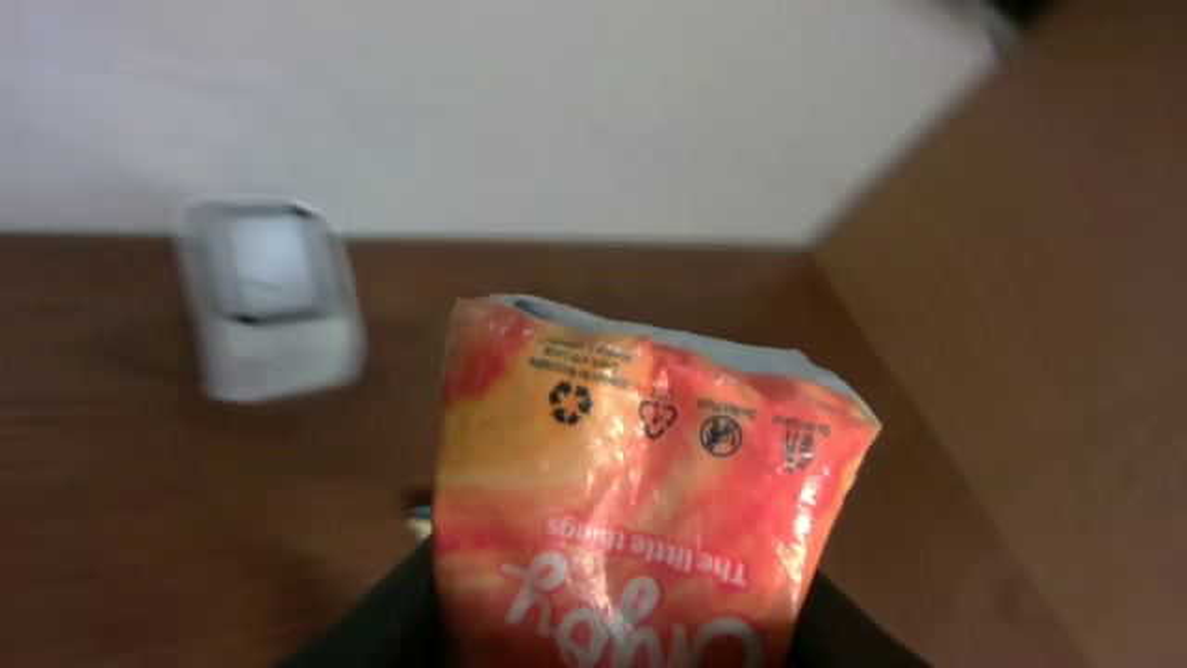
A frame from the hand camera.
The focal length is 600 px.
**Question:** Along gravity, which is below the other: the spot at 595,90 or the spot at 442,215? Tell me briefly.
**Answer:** It's the spot at 442,215.

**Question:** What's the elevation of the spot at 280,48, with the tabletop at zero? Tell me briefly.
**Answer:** It's 175 mm up.

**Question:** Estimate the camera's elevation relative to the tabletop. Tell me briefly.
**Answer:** It's 432 mm up.

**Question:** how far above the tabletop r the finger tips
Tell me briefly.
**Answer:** The drop is 347 mm.

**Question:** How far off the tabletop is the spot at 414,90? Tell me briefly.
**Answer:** It's 160 mm up.

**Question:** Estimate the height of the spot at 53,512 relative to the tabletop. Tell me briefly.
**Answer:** It's 0 mm up.

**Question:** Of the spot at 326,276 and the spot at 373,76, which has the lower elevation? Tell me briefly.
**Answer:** It's the spot at 326,276.

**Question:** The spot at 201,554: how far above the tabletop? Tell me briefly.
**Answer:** Its height is 0 mm.

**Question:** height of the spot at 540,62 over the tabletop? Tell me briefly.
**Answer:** Its height is 203 mm.

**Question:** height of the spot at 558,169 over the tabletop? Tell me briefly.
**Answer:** It's 99 mm up.

